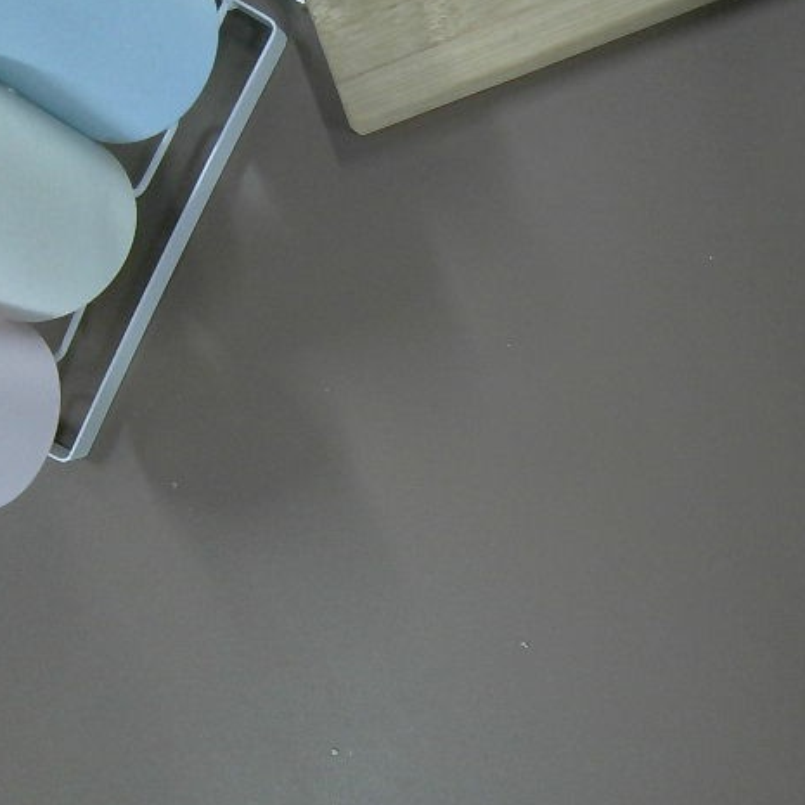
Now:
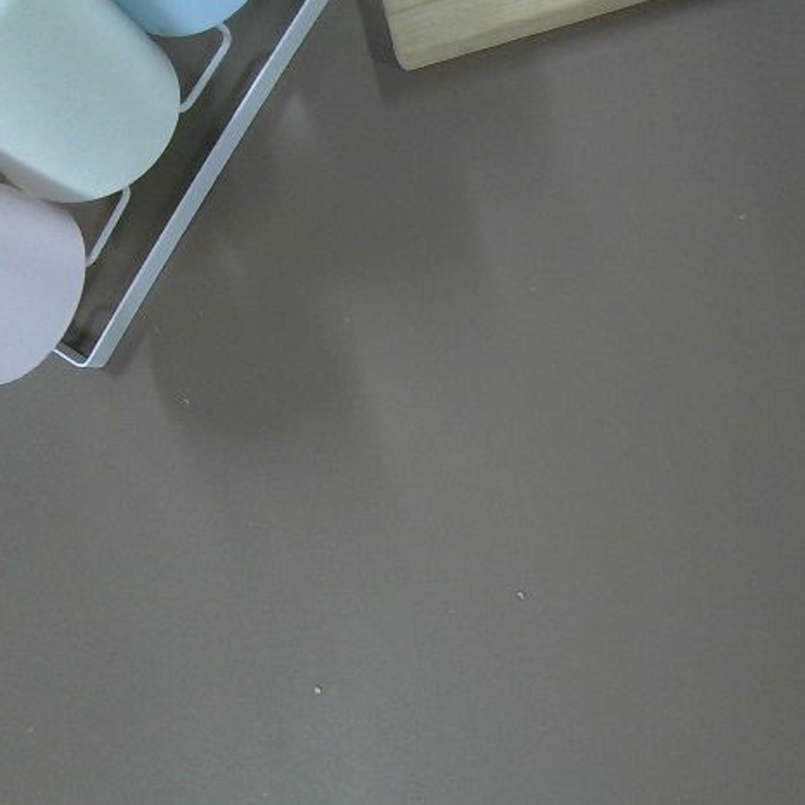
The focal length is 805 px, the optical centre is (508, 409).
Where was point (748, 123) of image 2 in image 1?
[709, 162]
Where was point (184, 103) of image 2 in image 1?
[139, 186]
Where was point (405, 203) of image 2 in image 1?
[373, 268]
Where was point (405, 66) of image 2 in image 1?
[360, 131]
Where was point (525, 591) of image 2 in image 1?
[527, 640]
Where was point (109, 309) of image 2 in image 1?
[86, 399]
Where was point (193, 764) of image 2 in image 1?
out of view
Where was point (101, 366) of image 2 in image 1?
[84, 455]
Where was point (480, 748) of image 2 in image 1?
[497, 793]
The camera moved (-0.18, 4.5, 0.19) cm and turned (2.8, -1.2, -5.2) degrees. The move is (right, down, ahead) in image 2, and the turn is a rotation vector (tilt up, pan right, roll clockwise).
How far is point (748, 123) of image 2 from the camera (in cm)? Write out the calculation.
In image 1: (709, 162)
Lens distortion: small
Corrected for the turn = (709, 162) rotated by (-2.8, 1.2, 5.2) degrees = (744, 223)
Parallax in y = 223 - 123 = 100 px
Pixels from centre = 223 - 409 = -186 px
Depth = (focal length · move down - pixels from centre · move ahead) / parallax = (805 · 4.5 - (-186) · 0.19) / 100 = (3622.5 - (-35.34)) / 100 = 3657.84 / 100 = 36.6 cm
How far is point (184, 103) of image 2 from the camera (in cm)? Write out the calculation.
In image 1: (139, 186)
Lens distortion: small
Corrected for the turn = (139, 186) rotated by (-2.8, 1.2, 5.2) degrees = (183, 199)
Parallax in y = 199 - 103 = 96 px
Pixels from centre = 199 - 409 = -210 px
Depth = (focal length · move down - pixels from centre · move ahead) / parallax = (805 · 4.5 - (-210) · 0.19) / 96 = (3622.5 - (-39.9)) / 96 = 3662.4 / 96 = 38.1 cm
